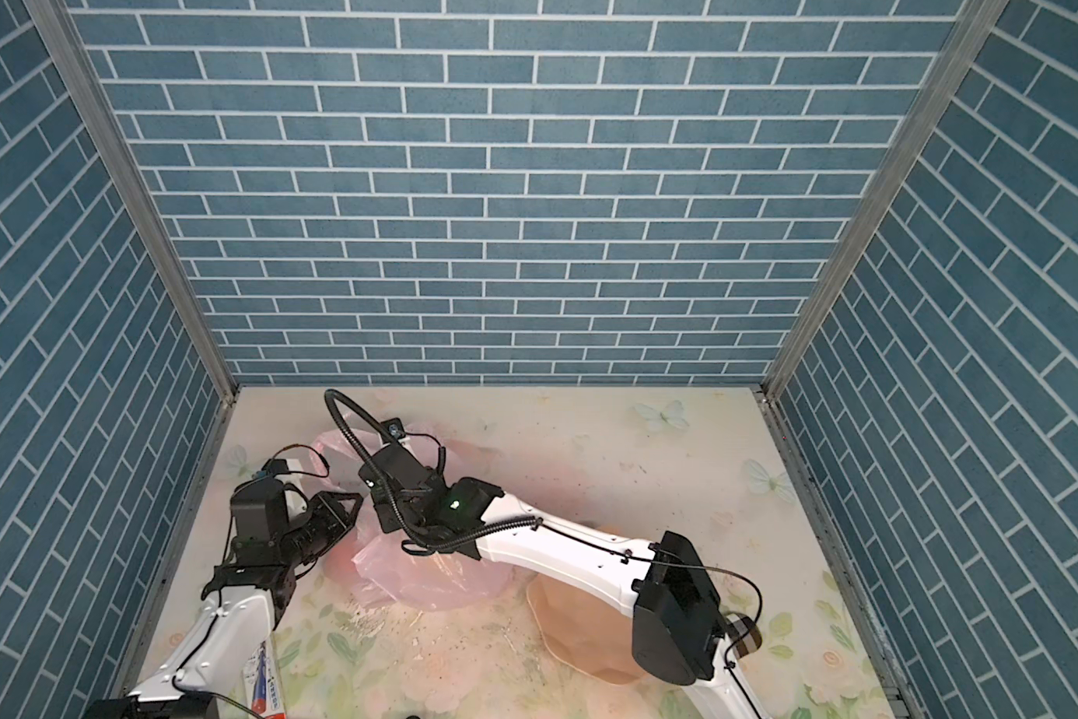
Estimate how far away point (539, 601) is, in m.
0.894
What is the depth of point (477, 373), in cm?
125.6
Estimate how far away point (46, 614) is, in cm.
74.1
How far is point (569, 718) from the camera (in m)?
0.820
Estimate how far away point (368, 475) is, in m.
0.639
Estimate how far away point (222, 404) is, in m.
1.262
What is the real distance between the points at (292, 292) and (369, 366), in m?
0.225
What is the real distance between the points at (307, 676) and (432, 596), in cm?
22.9
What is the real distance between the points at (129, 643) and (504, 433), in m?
0.741
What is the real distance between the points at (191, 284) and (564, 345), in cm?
73.1
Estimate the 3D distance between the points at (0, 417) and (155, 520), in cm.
37.2
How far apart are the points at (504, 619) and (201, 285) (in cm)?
82.0
